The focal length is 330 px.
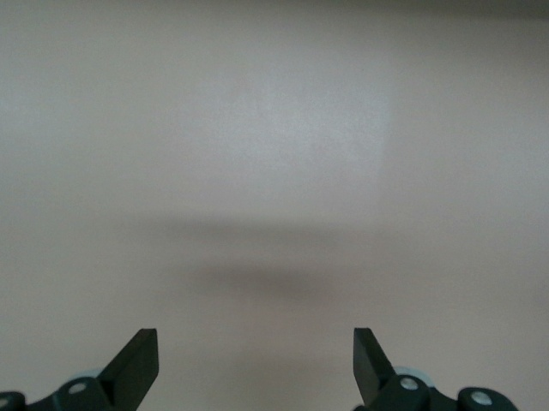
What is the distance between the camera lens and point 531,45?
19.83 inches

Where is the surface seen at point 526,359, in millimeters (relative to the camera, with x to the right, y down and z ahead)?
(418, 252, 554)

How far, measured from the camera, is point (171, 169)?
0.519 m

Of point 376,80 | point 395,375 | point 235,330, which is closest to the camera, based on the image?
point 395,375

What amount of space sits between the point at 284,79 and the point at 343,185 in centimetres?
18.7

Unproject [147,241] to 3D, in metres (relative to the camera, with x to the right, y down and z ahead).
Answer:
(-0.206, 0.051, 0.530)

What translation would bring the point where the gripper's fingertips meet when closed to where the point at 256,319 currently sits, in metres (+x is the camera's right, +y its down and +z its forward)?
(-0.023, 0.119, 0.379)

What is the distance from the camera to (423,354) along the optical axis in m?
0.551

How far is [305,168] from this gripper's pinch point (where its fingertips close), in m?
0.382

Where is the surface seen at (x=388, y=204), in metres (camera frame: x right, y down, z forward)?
(0.176, -0.008, 0.527)

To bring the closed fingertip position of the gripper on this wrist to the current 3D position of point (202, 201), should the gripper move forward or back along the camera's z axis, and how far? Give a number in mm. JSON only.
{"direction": "forward", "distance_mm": 360}

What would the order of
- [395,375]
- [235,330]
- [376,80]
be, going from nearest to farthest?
[395,375] < [376,80] < [235,330]

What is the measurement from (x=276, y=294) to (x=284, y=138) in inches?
9.88

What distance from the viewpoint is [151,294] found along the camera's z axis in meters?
0.538

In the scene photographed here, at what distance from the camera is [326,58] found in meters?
0.503

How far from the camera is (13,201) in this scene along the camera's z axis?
521 mm

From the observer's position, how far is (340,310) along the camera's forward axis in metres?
0.543

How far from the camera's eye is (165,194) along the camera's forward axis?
0.523 meters

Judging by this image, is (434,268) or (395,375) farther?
(434,268)

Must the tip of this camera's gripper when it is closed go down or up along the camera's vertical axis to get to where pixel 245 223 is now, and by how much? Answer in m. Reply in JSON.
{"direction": "up", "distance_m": 0.040}

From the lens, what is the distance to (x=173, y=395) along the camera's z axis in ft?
1.821

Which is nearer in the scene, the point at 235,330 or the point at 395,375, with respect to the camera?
the point at 395,375

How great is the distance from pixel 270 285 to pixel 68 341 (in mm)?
348

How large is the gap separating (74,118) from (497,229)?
69.1 centimetres

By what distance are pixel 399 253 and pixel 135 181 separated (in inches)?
17.10

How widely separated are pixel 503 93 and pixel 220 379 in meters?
0.647
